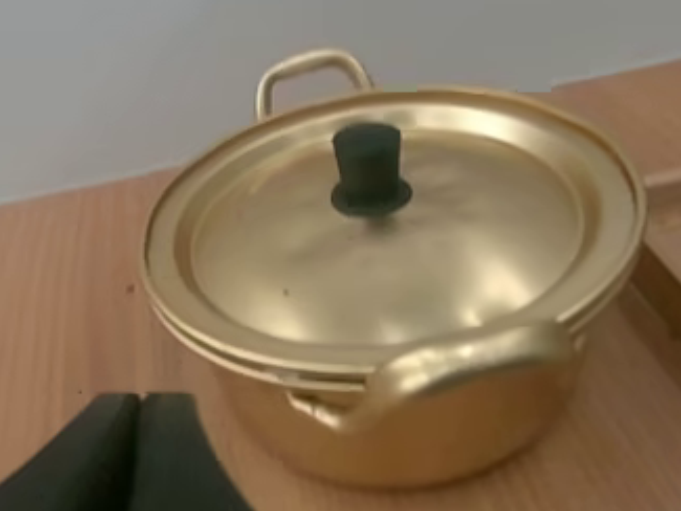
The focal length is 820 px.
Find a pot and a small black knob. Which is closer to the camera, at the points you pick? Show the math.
Pot: at (445, 426), depth ≈ 23.6 cm
Small black knob: at (369, 168), depth ≈ 26.4 cm
Compare the depths: 23.6 < 26.4
Closer to the camera: pot
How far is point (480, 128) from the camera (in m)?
0.319
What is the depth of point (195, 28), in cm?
45.1
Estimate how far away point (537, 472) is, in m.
0.265
